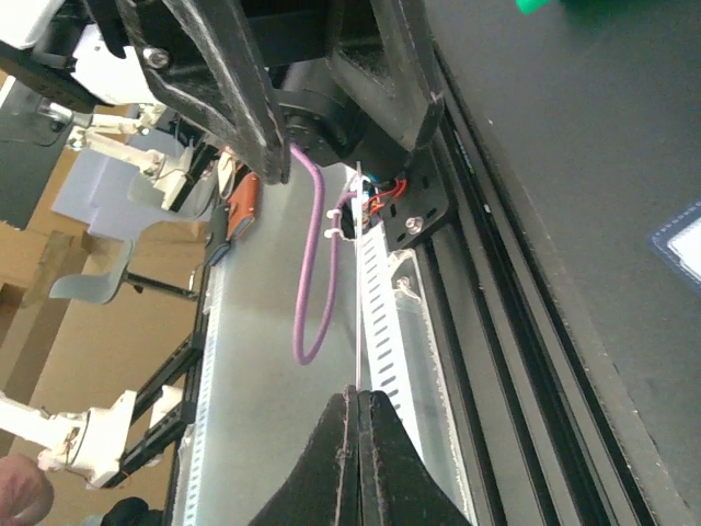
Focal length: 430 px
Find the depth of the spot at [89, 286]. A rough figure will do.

213 centimeters.

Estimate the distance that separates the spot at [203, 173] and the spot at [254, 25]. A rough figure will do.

123 centimeters.

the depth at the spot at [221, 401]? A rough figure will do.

58 centimeters.

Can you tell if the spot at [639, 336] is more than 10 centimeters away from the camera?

Yep.

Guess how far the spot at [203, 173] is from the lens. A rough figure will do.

129 centimeters.

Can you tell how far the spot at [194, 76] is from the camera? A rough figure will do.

13 centimeters.

